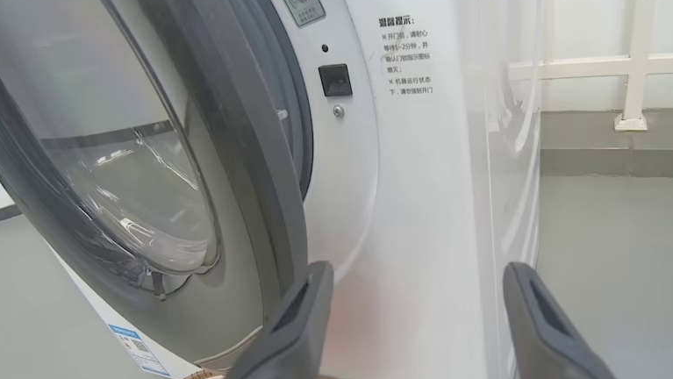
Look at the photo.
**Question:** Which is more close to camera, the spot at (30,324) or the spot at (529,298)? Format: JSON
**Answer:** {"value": "spot at (529,298)"}

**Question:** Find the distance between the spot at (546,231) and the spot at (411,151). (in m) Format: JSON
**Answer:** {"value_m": 0.632}

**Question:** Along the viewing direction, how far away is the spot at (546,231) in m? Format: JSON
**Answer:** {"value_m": 0.787}

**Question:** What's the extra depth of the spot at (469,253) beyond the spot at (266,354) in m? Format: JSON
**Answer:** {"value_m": 0.223}

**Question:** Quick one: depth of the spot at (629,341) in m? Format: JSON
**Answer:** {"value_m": 0.534}

